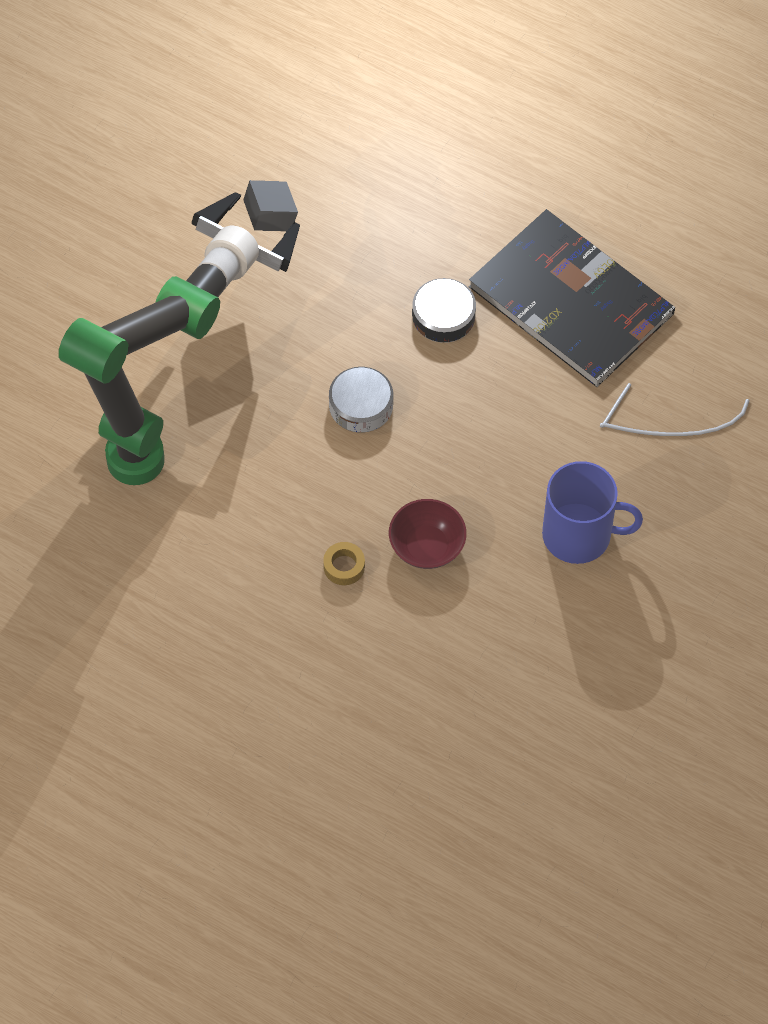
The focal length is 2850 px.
Prompt: How far is the bowl at (427, 533) from me, looking through this camera, in m?
Response: 3.68 m

Prompt: What's the camera depth reading for the point at (134, 245), in m?
Response: 3.89 m

Prompt: depth from camera for the can at (444, 310)
[m]
Response: 3.80 m

Prompt: Depth to the point at (630, 162), please. [m]
Response: 3.96 m

Prompt: Camera distance of the point at (213, 213), in m?
Response: 3.68 m

Prompt: How far into the scene is the point at (530, 250), counting from the camera, in m?
Response: 3.87 m

